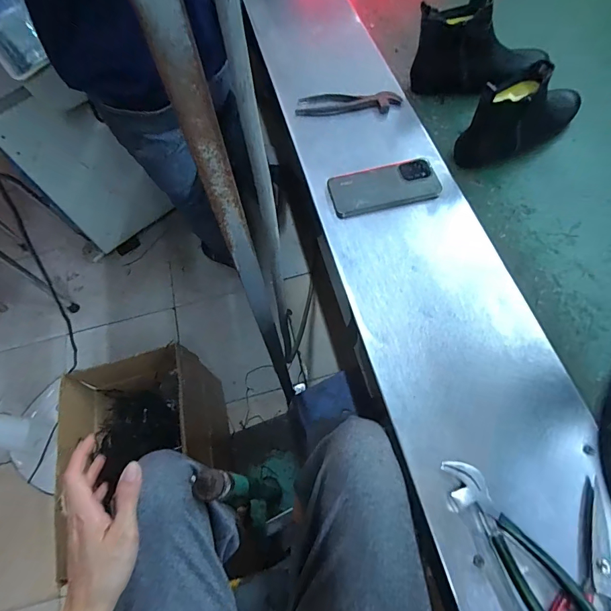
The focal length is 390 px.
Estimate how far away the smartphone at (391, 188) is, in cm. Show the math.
Opposite edges: (331, 199), (437, 176)
Actual size parallel to the image plane: about 17.7 cm
Size in pixels = sqrt((437 - 331)^2 + (199 - 176)^2) = 108 px
Distance = focal length * actual size / size in pixels = 390 * 17.7 / 108 = 63.9 cm
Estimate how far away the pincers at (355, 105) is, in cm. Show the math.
Opposite edges: (297, 106), (403, 101)
Actual size parallel to the image plane: about 19.6 cm
Size in pixels = sqrt((403 - 297)^2 + (106 - 101)^2) = 106 px
Distance = focal length * actual size / size in pixels = 390 * 19.6 / 106 = 72.1 cm
